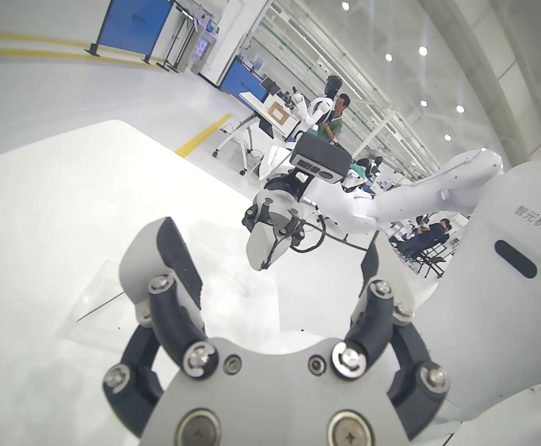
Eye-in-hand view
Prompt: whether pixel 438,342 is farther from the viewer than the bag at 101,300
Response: Yes

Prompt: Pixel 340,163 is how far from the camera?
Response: 23.1 centimetres

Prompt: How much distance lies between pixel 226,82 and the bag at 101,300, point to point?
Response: 549.3 centimetres

